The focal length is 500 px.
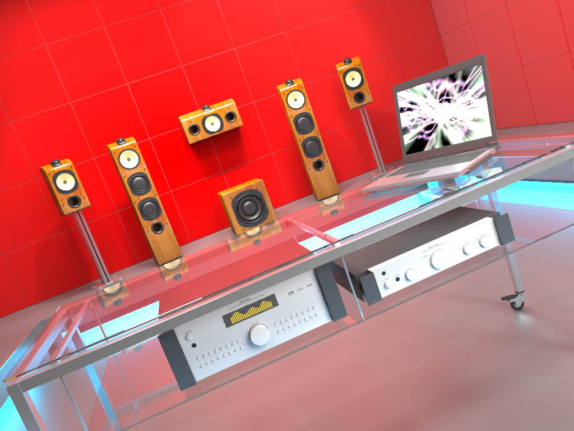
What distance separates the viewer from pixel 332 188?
427 cm

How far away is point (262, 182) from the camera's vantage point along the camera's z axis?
405cm

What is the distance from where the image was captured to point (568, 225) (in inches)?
51.9

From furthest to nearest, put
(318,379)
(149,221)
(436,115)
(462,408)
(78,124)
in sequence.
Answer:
1. (78,124)
2. (149,221)
3. (318,379)
4. (436,115)
5. (462,408)

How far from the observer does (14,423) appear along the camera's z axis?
8.55 feet

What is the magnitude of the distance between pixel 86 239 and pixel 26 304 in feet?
3.26

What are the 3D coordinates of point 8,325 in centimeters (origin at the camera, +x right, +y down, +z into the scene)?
(-215, 85, 383)

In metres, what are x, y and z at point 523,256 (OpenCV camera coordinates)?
(1.14, 0.20, 2.40)

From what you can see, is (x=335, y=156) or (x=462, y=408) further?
(x=335, y=156)

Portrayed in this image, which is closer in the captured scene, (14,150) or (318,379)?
(318,379)

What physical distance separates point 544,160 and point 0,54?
4.26 meters

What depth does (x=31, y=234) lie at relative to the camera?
4.25m

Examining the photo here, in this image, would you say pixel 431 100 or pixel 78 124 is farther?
pixel 78 124

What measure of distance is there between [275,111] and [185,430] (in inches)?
128

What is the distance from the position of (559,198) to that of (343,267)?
88.3 inches

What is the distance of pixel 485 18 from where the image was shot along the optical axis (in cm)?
425

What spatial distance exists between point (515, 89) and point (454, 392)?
3.41 m

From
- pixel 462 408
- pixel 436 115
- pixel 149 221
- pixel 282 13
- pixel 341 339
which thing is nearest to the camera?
pixel 462 408

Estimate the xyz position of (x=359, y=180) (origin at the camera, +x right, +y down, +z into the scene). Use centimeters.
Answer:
(67, -32, 460)

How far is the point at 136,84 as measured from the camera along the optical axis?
4.33 metres

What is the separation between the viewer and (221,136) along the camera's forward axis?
4540mm

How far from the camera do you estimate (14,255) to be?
4.24m

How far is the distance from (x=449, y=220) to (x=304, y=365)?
102cm
